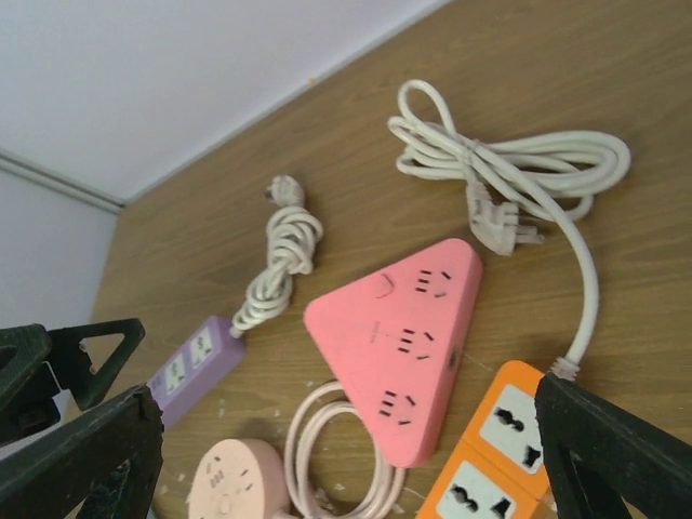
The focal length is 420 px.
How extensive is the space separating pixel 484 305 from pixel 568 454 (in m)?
0.212

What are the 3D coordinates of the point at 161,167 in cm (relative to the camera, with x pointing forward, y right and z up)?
(74.7, -33.0, 16.7)

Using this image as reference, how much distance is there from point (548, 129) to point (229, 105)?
0.448 meters

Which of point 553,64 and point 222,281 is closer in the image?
point 553,64

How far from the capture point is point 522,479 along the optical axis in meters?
0.213

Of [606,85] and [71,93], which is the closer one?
[606,85]

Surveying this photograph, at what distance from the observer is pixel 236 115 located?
2.021 ft

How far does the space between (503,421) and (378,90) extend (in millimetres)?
339

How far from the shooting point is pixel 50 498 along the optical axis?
0.060m

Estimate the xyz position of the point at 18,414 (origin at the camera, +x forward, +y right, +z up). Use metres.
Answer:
(0.273, -0.215, -0.100)

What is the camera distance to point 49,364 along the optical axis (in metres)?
0.316

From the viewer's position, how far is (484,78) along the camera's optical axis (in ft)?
1.156

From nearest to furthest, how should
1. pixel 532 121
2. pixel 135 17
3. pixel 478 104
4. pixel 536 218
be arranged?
pixel 536 218 < pixel 532 121 < pixel 478 104 < pixel 135 17

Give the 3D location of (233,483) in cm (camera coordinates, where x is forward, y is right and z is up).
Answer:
(34.7, -9.5, -18.4)

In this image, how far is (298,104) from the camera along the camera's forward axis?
1.728ft

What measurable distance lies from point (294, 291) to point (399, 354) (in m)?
0.169

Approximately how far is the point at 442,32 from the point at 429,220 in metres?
0.198

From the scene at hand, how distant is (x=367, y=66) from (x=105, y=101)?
0.389m

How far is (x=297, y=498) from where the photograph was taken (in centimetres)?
32.7

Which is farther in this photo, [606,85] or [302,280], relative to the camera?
[302,280]

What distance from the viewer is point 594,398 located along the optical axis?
0.258 ft

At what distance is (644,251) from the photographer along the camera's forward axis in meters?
0.238

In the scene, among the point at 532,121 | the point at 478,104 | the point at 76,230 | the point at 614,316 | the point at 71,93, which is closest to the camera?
the point at 614,316
